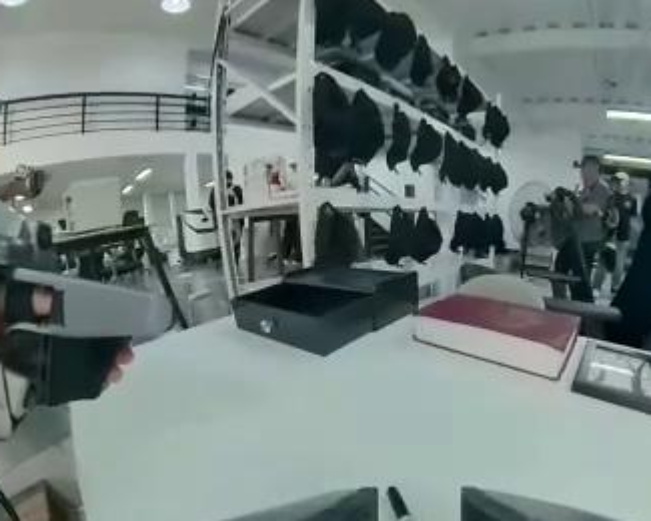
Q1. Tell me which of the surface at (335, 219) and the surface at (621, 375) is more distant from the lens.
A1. the surface at (335, 219)

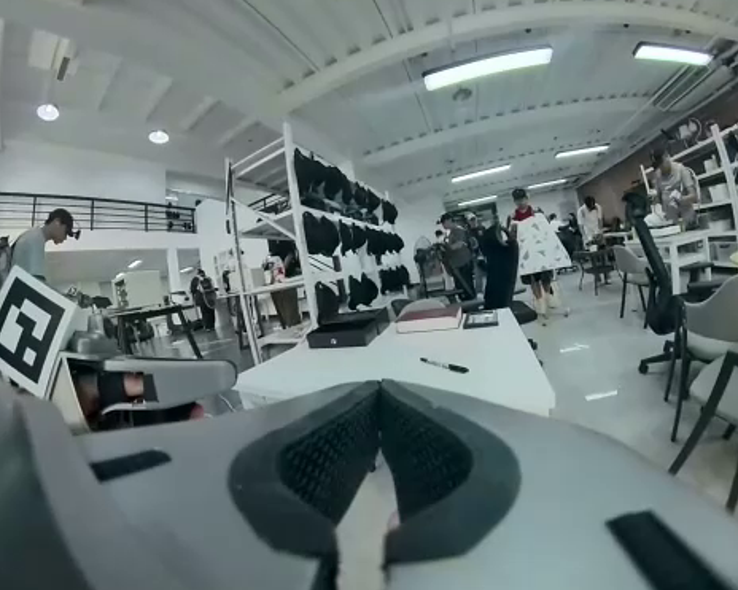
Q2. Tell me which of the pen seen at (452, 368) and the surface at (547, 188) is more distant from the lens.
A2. the surface at (547, 188)

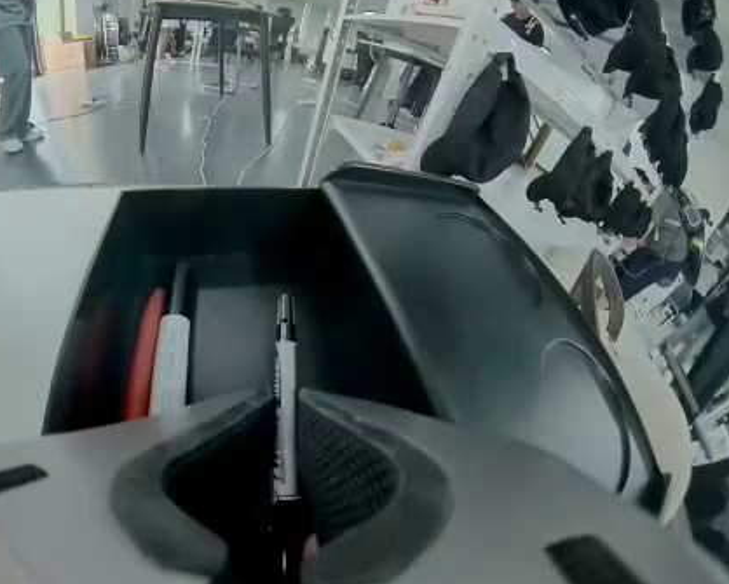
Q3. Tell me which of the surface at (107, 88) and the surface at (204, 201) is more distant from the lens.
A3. the surface at (107, 88)

